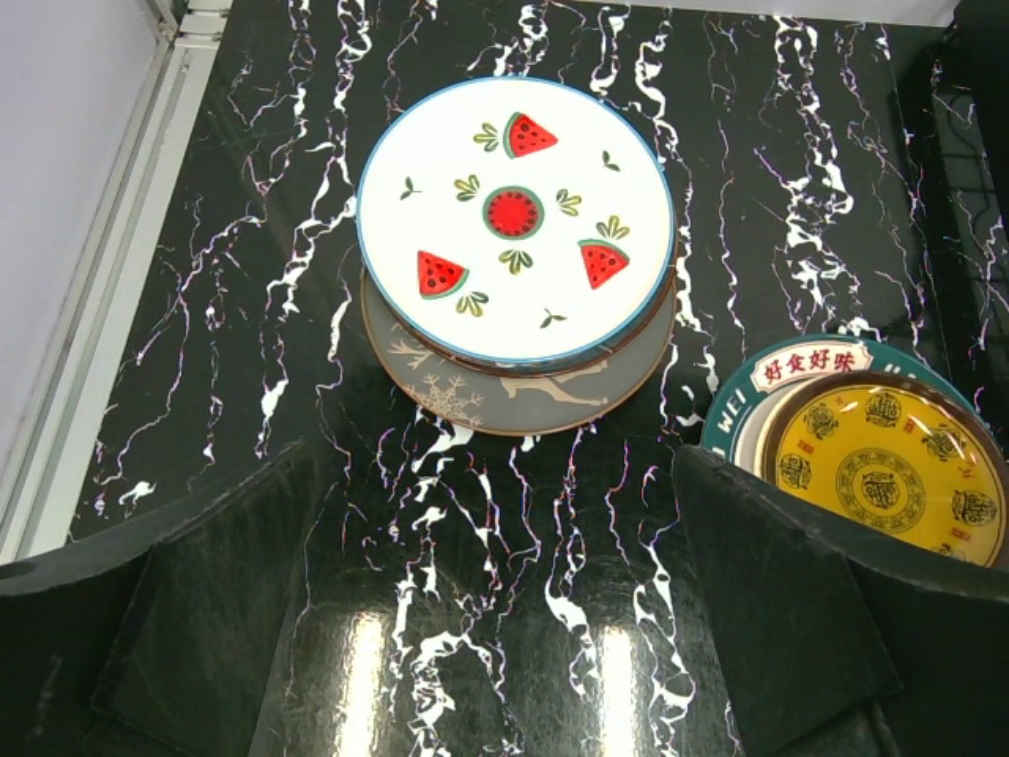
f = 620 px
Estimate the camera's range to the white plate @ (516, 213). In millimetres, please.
Its depth is about 411 mm.
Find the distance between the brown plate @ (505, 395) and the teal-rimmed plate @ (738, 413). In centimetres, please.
approx 15 cm
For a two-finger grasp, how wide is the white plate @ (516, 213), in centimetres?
My estimate is 20 cm.
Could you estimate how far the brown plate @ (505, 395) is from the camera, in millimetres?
Roughly 399 mm from the viewpoint.
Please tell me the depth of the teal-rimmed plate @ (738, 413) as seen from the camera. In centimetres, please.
Estimated at 41 cm.
